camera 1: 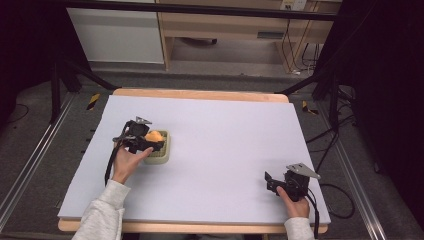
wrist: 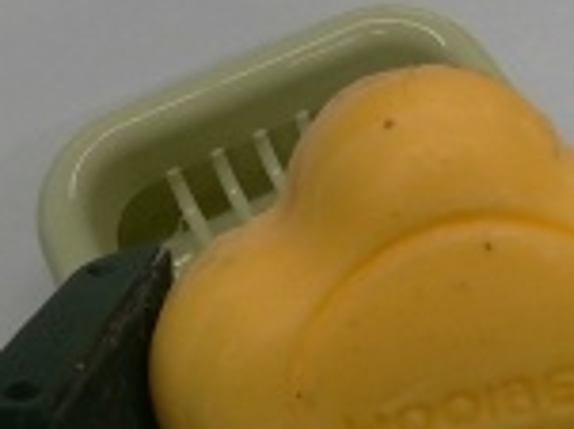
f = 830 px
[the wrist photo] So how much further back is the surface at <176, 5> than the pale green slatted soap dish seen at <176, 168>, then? about 4.3 cm
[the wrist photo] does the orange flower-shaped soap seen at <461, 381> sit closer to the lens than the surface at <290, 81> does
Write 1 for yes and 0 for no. 1
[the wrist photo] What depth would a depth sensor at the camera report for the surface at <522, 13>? about 19.0 cm
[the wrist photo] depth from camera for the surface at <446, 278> about 7.0 cm
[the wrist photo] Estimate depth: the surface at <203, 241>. about 15.3 cm
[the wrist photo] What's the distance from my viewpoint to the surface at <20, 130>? about 18.3 cm
